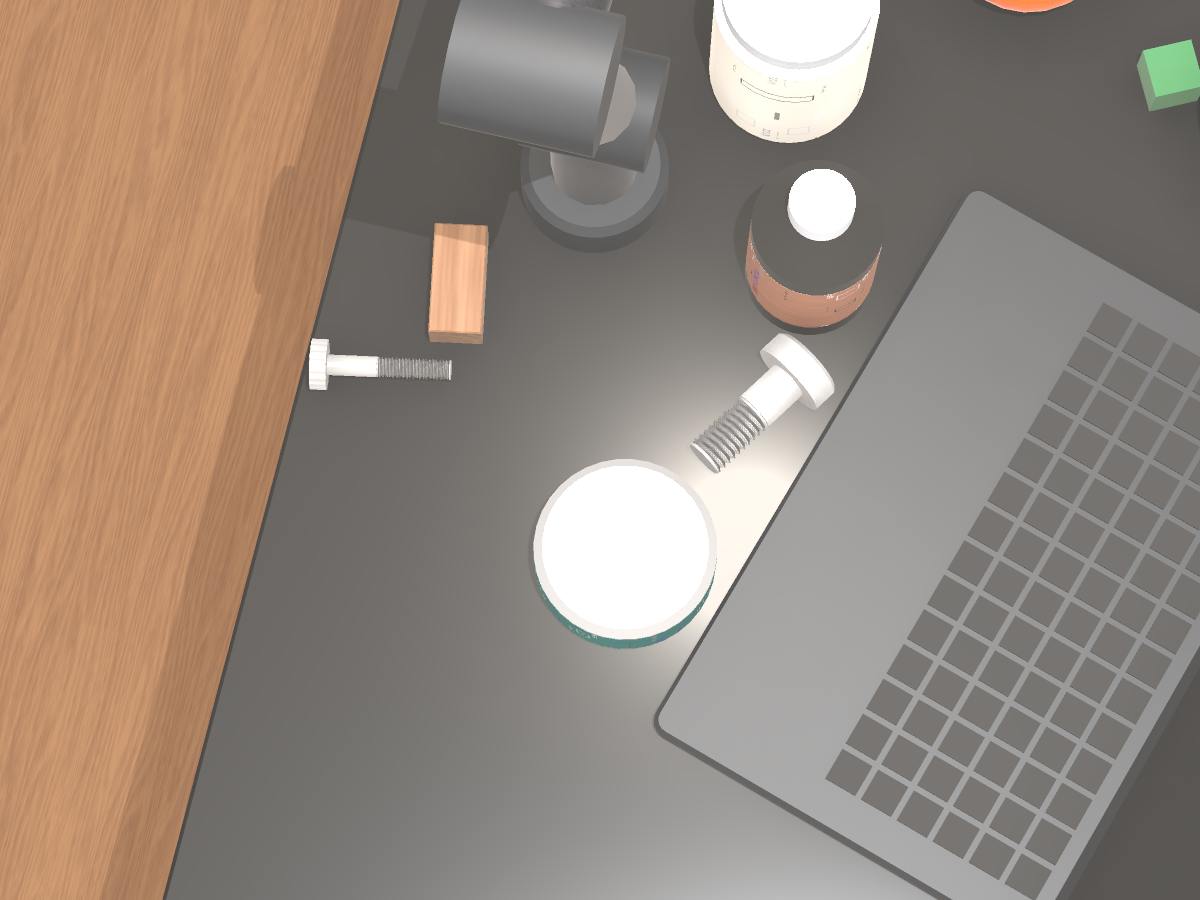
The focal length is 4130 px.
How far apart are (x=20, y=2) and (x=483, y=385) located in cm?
84.9

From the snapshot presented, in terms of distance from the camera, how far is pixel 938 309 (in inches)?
76.84

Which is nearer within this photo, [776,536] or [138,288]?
[776,536]

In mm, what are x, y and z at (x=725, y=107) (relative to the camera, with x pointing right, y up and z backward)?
(60, 164, -1971)

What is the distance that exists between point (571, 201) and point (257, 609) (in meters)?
0.24

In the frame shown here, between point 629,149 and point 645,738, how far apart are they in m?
0.28

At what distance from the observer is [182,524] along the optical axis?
2.62 metres

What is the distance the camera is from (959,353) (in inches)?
76.66

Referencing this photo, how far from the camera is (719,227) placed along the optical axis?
1.97 m

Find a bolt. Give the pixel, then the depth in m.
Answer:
(366, 366), 1.941 m

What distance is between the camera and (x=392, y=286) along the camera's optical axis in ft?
6.45

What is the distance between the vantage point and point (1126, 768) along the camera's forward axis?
1.91 metres

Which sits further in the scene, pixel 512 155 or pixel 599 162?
pixel 512 155

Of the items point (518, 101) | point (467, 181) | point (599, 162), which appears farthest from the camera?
point (467, 181)

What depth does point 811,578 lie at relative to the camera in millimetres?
1924

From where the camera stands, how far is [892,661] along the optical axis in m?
1.92

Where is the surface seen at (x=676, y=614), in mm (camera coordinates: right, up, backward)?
(35, -76, -1898)

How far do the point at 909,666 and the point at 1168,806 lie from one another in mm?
138
